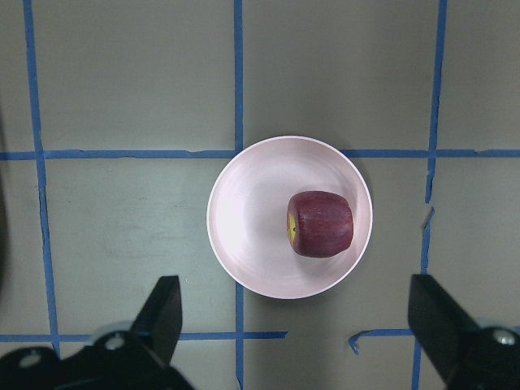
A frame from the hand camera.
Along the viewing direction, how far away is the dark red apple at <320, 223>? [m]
0.394 m
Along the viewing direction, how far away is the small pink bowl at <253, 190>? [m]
0.460 m
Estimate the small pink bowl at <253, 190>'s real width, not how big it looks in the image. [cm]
19.3 cm
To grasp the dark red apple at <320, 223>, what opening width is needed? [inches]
2.9 in
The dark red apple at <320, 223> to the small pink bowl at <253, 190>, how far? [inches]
4.1 in
